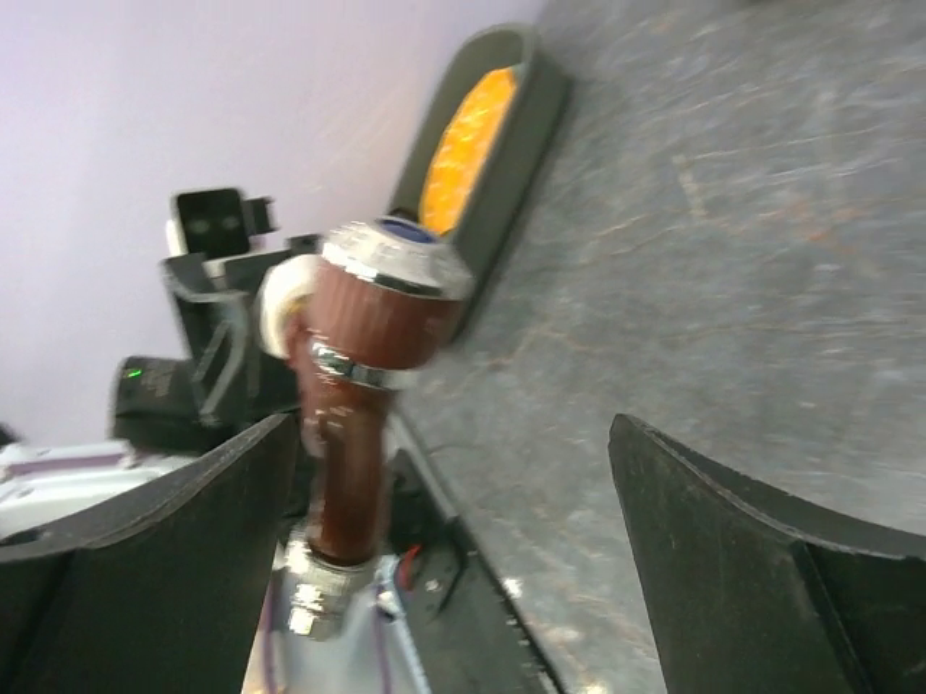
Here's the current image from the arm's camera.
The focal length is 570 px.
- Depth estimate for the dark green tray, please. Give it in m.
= 0.523
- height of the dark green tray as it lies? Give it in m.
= 0.061
